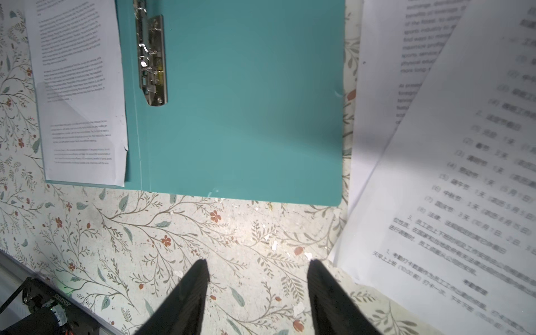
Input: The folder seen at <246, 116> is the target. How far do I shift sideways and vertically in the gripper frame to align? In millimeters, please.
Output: left by 10; up by 40
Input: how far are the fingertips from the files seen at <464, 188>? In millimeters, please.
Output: 174
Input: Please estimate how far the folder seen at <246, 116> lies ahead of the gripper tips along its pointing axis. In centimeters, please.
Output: 13.7
